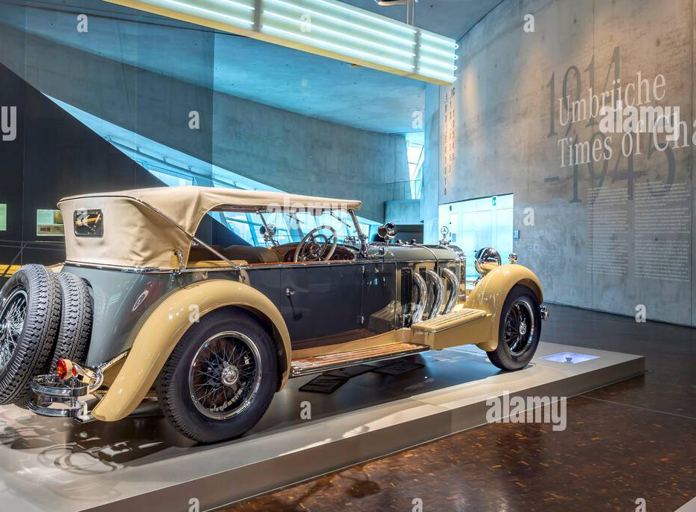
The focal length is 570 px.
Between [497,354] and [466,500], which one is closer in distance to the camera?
[466,500]

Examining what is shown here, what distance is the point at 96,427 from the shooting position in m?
3.39

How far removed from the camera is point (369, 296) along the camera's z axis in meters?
4.45

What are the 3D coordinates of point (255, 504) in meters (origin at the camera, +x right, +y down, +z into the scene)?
(-0.44, 1.18, 2.69)

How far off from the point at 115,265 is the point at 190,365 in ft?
2.49

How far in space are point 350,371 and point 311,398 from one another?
0.86 m

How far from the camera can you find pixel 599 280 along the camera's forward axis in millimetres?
10062

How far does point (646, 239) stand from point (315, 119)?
1690 cm

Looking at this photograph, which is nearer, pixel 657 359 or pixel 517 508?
pixel 517 508

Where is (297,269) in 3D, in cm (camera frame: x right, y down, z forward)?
(-35, 9, 388)

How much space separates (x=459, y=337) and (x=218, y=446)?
2352 mm

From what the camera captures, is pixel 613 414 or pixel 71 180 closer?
pixel 613 414

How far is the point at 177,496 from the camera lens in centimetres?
250

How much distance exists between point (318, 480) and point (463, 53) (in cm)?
1415

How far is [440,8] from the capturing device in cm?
1328

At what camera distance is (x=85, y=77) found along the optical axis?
36.3ft

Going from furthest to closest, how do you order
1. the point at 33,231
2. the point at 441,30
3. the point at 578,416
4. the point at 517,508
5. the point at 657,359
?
the point at 441,30 > the point at 33,231 > the point at 657,359 > the point at 578,416 > the point at 517,508

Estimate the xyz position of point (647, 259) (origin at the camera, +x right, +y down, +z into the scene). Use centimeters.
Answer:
(454, 5, 906)

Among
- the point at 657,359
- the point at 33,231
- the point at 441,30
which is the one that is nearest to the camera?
the point at 657,359

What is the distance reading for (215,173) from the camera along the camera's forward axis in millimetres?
19923

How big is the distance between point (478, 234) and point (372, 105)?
30.4ft

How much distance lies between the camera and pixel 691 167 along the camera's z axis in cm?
834

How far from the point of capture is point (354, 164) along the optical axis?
84.5 feet
